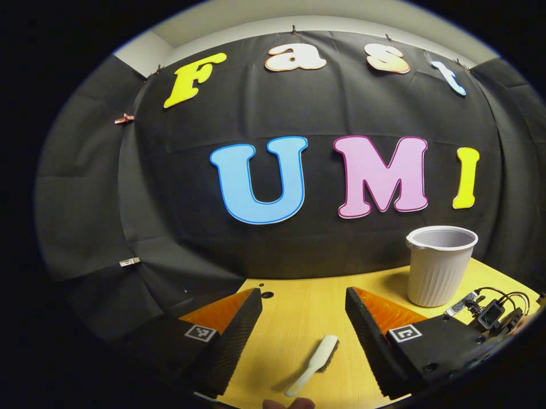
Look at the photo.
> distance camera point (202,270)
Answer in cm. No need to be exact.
68 cm
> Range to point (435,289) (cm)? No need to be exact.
28 cm
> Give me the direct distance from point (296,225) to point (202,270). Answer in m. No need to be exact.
0.45 m
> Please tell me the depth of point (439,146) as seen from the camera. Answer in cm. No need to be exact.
41 cm
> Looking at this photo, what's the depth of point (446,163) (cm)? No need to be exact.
41 cm
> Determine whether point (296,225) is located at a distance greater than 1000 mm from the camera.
No
